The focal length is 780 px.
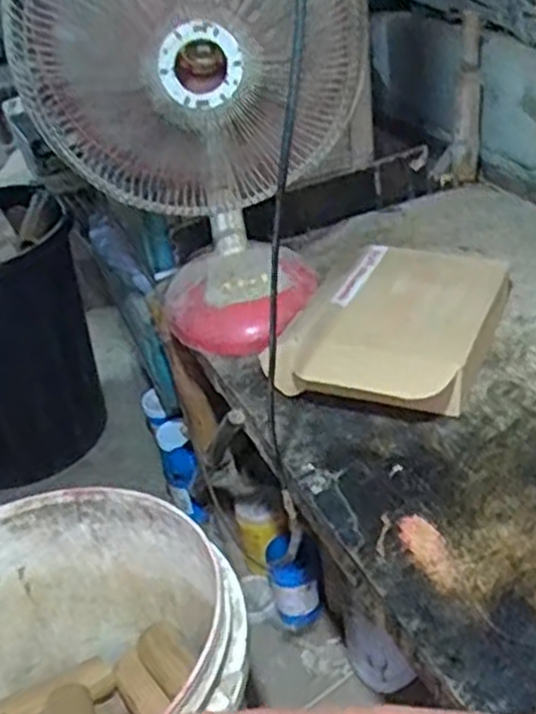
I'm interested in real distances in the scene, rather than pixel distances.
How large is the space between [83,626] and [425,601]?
0.524 metres

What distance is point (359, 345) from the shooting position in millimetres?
911

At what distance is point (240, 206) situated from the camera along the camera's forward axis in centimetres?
105.7

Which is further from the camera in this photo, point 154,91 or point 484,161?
point 484,161

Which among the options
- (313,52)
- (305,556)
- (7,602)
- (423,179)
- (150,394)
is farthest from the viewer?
(150,394)

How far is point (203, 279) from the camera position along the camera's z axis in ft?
3.677

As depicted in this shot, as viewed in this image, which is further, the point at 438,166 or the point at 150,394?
the point at 150,394

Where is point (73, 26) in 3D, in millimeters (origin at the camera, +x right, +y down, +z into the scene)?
(-207, -354, 846)

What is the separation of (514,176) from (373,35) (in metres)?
0.549

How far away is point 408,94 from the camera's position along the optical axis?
1.796m

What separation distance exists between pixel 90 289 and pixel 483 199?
1.174 m

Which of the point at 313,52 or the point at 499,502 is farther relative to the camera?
the point at 313,52

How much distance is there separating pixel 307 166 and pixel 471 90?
0.531 meters

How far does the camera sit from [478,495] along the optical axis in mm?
783

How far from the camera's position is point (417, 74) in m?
1.753

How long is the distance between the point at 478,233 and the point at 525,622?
0.789 m

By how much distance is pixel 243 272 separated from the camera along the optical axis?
110.8cm

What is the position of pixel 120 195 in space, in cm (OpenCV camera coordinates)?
(-18.5, -20.4, 99.6)

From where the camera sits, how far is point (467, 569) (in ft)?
2.321

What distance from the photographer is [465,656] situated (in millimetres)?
633

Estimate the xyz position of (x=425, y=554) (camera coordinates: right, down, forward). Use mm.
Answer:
(148, 186, 727)

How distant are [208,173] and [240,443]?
73.8 cm

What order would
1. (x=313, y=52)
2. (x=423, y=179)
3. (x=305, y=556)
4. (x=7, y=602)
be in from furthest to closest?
(x=423, y=179) > (x=305, y=556) > (x=7, y=602) > (x=313, y=52)
